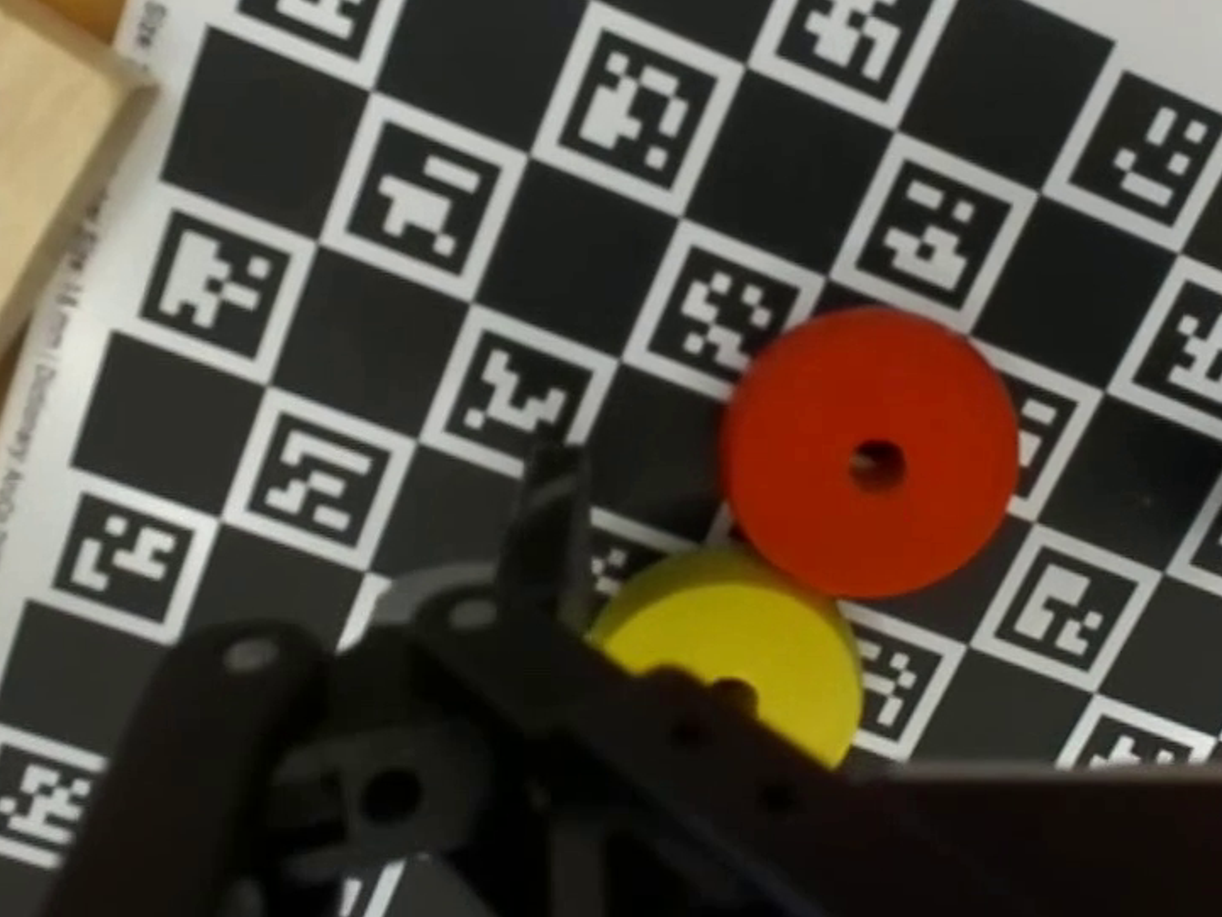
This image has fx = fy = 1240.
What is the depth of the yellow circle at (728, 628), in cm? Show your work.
Physical size ≈ 3.4 cm
Edge pixels: (627, 580), (863, 692)
Size in pixels = sqrt((863 - 627)^2 + (692 - 580)^2) = 261 px
Depth = focal length * physical size / size in pixels = 1240 * 3.4 / 261 = 16.2 cm
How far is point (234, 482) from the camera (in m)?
0.160
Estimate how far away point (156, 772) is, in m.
0.093
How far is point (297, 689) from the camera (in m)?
0.103
